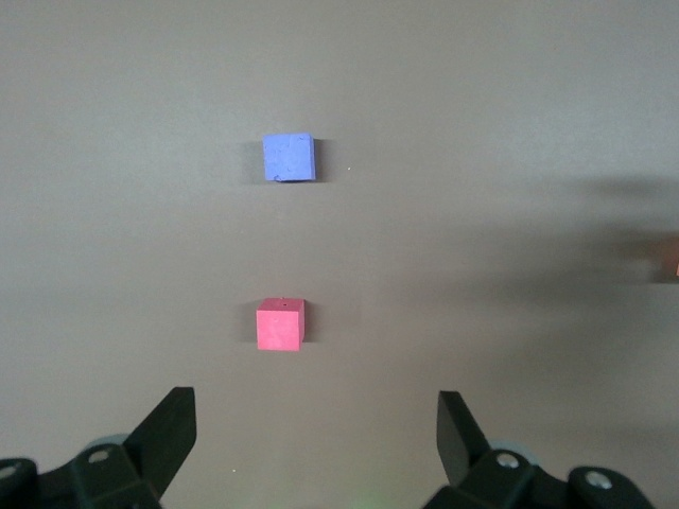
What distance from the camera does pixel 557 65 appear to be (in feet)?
1.83

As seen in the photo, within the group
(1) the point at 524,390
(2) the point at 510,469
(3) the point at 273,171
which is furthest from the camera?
(1) the point at 524,390

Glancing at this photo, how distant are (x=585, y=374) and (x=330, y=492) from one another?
454mm

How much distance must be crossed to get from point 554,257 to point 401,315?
0.24 meters

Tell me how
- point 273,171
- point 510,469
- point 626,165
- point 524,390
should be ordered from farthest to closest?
point 524,390 → point 626,165 → point 273,171 → point 510,469

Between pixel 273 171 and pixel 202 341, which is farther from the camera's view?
pixel 202 341

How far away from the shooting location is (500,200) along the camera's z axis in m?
0.59

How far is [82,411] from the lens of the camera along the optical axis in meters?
0.68

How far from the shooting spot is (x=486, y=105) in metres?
0.57

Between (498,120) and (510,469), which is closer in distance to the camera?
(510,469)

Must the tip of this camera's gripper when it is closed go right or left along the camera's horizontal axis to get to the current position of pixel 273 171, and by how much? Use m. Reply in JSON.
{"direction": "left", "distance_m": 0.081}

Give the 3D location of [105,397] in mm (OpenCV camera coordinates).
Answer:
(-390, 227, 669)

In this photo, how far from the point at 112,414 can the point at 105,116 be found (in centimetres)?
47.2

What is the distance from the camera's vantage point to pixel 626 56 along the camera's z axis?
0.55 metres

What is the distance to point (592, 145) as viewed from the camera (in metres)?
0.57

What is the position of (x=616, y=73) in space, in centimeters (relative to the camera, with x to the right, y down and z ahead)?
(37.5, -25.4, 55.8)

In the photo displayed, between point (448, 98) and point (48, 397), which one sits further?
point (48, 397)

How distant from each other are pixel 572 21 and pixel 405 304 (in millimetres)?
450

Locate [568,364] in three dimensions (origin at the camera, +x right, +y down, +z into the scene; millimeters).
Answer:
(349, 163, 632)

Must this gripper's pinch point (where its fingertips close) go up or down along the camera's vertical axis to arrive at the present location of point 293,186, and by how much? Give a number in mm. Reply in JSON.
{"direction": "up", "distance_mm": 169}

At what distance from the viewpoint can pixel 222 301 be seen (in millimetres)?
634

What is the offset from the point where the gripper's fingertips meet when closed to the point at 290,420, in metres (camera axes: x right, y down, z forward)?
(-0.075, 0.200, 0.501)

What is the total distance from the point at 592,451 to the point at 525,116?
536 millimetres

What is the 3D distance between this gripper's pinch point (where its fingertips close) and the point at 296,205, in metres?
0.47

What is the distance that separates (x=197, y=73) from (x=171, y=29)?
0.223 ft

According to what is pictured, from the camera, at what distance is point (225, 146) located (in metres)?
0.59

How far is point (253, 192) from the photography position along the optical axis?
604mm
